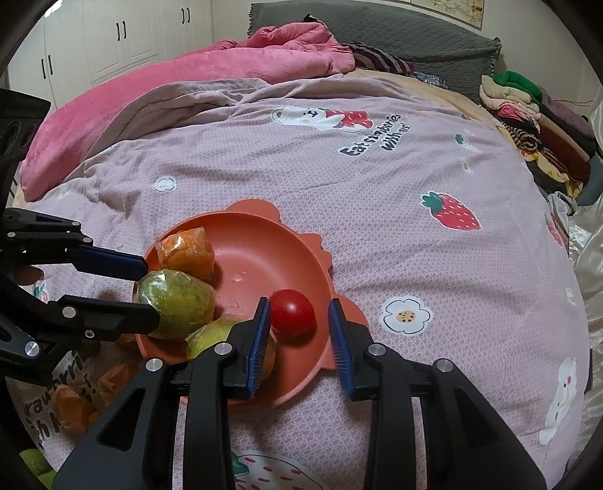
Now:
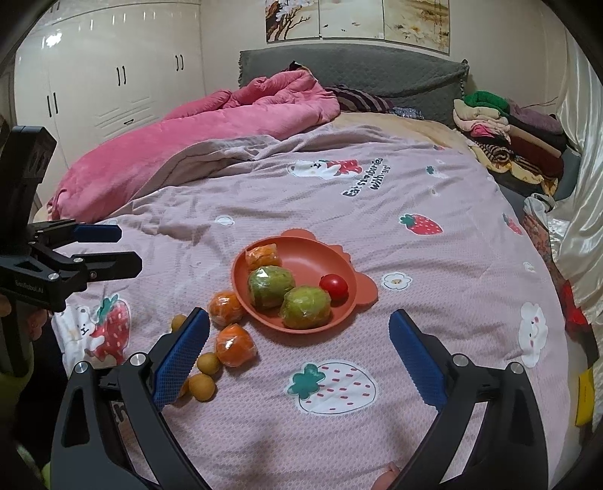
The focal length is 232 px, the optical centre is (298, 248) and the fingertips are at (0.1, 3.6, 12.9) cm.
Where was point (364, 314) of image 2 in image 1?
[335, 381]
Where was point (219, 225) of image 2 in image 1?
[153, 192]
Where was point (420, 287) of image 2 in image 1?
[444, 331]
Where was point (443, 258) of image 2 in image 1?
[482, 276]
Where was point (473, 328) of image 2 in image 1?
[502, 405]
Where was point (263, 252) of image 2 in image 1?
[179, 244]
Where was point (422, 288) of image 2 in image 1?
[447, 336]
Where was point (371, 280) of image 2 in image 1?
[360, 312]
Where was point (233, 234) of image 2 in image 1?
[168, 204]
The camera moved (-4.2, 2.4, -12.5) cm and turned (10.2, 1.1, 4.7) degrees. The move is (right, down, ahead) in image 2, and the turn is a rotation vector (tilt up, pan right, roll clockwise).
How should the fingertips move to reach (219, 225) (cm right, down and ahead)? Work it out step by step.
Same point in image 1: (153, 192)
Lens distortion: too large to triangulate
Depth ≈ 33.3 cm
Right of the camera ≈ -11.9 cm
Down from the camera ≈ -3.4 cm
Offset = (right, down, depth) - fingertips = (-11.9, -3.4, 33.3) - (0.1, 3.6, 12.9) = (-12.0, -7.0, 20.4) cm
Would closing now pinch that exact spot? no
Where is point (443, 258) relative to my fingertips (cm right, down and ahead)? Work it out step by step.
Same point in image 1: (482, 276)
Lens distortion: large, but it mostly cancels out here
With the camera's turn undone = (482, 276) rotated by (-10.2, -1.1, -4.7) degrees = (484, 303)
Parallax in y = 303 - 258 = 45 px
Pixels from centre = 303 - 248 = 55 px
Depth = (focal length × move down - pixels from centre × move ahead) / parallax = (232 × 2.4 - 55 × (-12.5)) / 45 = (556.8 - (-687.5)) / 45 = 1244.3 / 45 = 27.7 cm
Right of the camera ≈ 20.1 cm
Down from the camera ≈ 1.4 cm
Offset = (right, down, depth) - fingertips = (20.1, 1.4, 27.7) - (0.1, 3.6, 12.9) = (20.0, -2.2, 14.8) cm
Would closing now pinch that exact spot? no
